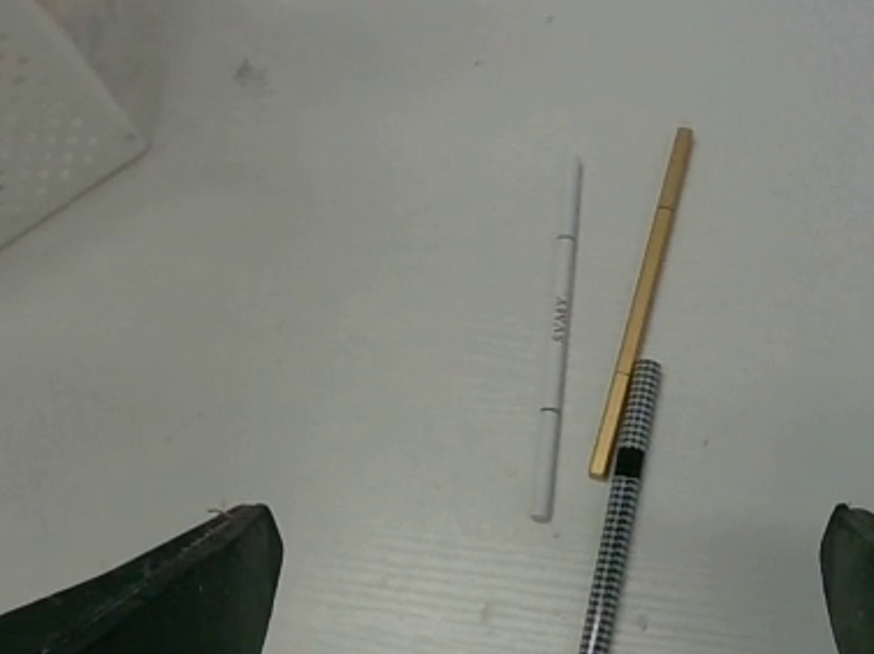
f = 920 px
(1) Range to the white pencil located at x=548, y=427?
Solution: About 0.332 metres.
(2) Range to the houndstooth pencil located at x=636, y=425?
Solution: About 0.324 metres.
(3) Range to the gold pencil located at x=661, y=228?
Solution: About 0.355 metres.
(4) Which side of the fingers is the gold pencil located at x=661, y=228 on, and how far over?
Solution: Right 0.044 metres.
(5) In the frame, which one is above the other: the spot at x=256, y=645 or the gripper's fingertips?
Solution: The gripper's fingertips.
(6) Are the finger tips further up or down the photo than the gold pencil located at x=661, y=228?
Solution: Down.
